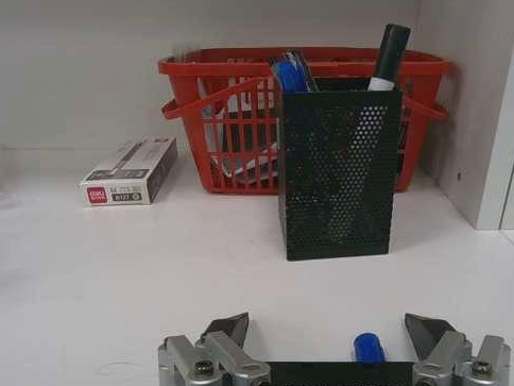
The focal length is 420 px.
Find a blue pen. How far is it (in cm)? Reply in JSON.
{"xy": [367, 346], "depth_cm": 19.1}
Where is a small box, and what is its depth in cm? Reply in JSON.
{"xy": [129, 170], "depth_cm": 38.0}
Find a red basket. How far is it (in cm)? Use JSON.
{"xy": [238, 100], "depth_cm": 32.6}
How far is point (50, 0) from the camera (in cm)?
44.8
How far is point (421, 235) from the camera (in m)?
0.317
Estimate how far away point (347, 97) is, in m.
0.237
